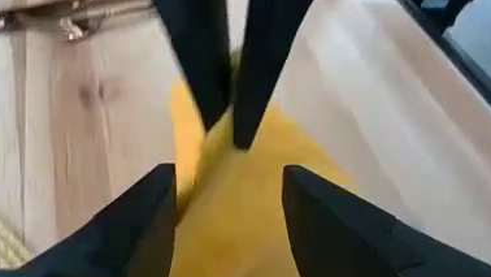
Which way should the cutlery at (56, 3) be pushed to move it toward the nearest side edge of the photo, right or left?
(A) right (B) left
B
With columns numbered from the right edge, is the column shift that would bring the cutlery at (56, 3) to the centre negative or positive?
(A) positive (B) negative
B
